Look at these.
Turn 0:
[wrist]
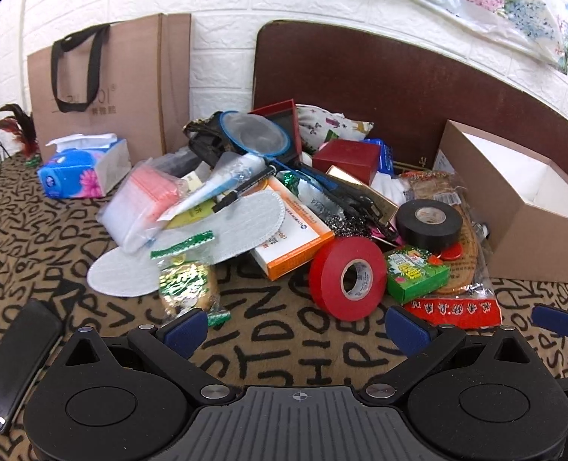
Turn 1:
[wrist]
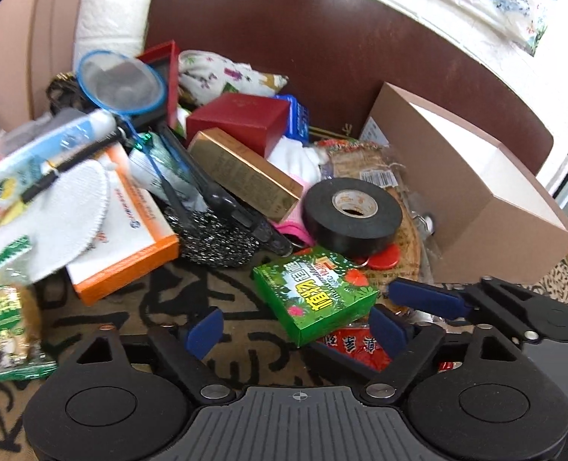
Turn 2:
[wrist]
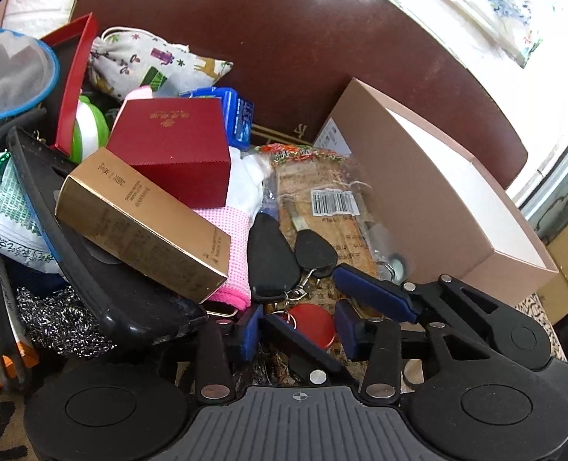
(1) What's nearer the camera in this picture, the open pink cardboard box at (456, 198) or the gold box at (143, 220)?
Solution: The gold box.
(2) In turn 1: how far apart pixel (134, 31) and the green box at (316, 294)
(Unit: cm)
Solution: About 39.9 centimeters.
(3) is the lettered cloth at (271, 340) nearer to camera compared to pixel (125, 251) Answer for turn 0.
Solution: Yes.
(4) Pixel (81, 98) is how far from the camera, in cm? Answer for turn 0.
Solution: About 32.5 centimeters.
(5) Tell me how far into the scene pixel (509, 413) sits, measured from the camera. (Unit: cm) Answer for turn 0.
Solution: About 3.7 centimeters.
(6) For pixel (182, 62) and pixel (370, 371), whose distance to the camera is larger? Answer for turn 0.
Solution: Pixel (182, 62).
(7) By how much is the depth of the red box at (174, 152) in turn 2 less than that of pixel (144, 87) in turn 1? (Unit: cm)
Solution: 8.0 centimeters.
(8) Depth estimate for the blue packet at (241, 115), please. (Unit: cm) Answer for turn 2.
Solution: About 23.8 centimeters.
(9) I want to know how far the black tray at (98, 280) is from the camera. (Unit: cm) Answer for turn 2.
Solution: About 7.3 centimeters.
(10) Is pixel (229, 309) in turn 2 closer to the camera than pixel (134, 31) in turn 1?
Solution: Yes.
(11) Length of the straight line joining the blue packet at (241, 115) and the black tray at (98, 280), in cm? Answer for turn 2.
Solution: About 20.5 centimeters.
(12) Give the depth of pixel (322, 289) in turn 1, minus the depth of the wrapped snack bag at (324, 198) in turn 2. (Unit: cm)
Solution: -4.6 centimeters.
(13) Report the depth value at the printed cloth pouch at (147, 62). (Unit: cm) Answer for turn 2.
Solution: About 19.0 centimeters.
